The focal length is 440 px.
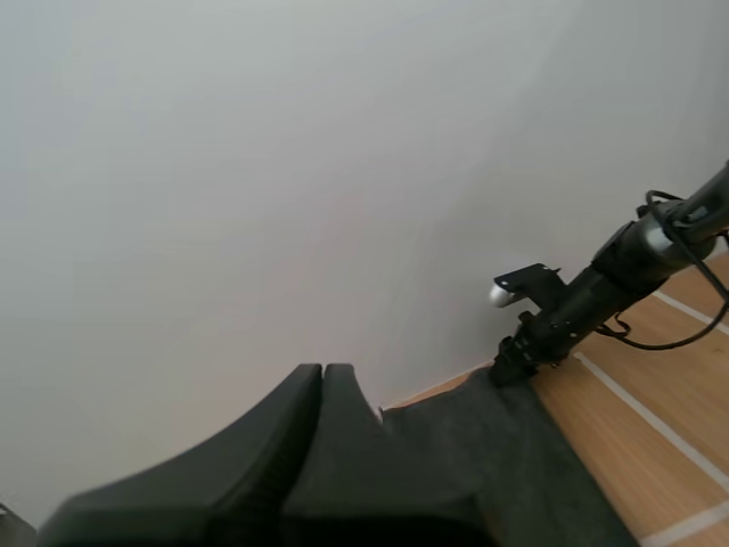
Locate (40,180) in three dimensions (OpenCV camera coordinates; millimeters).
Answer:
(-334, -91, 441)

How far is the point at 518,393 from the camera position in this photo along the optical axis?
0.582 meters

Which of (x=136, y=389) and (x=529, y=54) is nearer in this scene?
(x=529, y=54)

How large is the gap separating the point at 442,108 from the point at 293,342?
33.4cm

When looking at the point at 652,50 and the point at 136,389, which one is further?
the point at 136,389

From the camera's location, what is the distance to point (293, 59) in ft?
1.414

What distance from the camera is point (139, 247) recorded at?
486 millimetres

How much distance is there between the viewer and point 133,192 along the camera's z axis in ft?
1.510

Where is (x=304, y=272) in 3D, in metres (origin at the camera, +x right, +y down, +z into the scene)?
(-0.081, 0.002, 0.531)

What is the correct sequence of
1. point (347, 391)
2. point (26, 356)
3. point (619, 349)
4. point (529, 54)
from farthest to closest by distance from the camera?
point (619, 349), point (26, 356), point (529, 54), point (347, 391)

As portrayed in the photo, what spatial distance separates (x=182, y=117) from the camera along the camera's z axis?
437mm

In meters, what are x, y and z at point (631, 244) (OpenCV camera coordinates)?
(0.219, -0.023, 0.371)

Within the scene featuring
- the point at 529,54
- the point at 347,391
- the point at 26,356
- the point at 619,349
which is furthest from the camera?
the point at 619,349

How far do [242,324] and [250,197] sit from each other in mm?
162

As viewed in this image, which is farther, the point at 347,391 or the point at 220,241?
the point at 220,241

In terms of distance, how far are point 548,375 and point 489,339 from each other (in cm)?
9.2

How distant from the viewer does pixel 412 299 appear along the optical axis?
0.571 metres

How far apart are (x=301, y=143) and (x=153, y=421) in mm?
417

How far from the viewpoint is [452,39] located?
17.64 inches

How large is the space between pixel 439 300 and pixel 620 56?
0.346 m

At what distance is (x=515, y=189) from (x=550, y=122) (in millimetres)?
84

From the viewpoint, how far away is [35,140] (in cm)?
42.5

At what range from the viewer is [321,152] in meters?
0.475
